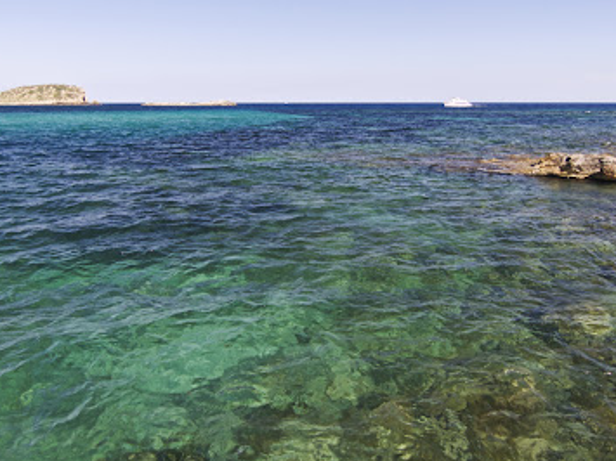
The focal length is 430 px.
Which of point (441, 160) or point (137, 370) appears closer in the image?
point (137, 370)

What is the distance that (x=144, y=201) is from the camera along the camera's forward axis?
16.2m

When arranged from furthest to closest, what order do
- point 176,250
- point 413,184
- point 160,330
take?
1. point 413,184
2. point 176,250
3. point 160,330

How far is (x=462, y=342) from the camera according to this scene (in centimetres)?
690

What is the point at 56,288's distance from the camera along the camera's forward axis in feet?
29.7

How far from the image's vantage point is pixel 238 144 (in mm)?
37591

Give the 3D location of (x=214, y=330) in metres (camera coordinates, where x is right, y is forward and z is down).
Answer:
(-1.62, 7.59, 1.73)

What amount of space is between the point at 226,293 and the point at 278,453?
432 cm

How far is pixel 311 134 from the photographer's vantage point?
47.5 meters

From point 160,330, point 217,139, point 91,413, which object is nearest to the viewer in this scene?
point 91,413

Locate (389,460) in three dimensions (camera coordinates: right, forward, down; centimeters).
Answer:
(91, 479, 253)

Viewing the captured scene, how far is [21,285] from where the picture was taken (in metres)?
9.16

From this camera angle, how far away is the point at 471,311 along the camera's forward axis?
7.89 m

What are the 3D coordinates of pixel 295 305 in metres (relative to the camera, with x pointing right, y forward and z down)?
(-0.21, 8.31, 1.44)

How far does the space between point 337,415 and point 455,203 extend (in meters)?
12.2

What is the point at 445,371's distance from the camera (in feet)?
20.3

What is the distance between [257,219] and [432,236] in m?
5.56

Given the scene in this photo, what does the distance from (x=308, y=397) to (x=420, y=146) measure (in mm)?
32471

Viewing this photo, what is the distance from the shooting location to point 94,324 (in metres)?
7.72

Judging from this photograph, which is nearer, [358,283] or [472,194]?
[358,283]

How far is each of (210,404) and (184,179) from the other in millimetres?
16589

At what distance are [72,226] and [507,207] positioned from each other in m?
14.7

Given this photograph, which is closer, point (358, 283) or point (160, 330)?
point (160, 330)
